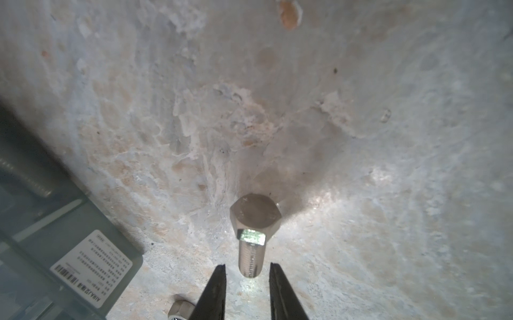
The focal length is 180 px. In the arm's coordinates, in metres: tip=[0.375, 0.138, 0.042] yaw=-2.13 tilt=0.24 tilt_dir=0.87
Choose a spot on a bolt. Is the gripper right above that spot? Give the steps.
Bolt: pixel (252, 229)
Spot straight below the gripper: (247, 265)
Error right in the image ~ 0.003 m
Error up in the image ~ 0.027 m
Image right, in the arm's axes = (cos(yaw), sin(yaw)) = (cos(-2.13), sin(-2.13)) = (-0.531, -0.848)
Image up, in the arm's axes = (-sin(yaw), cos(yaw)) = (0.848, -0.531)
Move = error right * image right + error up * image up = 0.003 * (-0.531, -0.848) + 0.027 * (0.848, -0.531) = (0.021, -0.017) m
Goal = tip + move = (0.375, 0.138) + (0.021, -0.017) = (0.396, 0.121) m
Length of the move = sqrt(0.021**2 + (-0.017)**2) = 0.027 m
Lined up (within 0.02 m)? 0.027 >= 0.02, so no
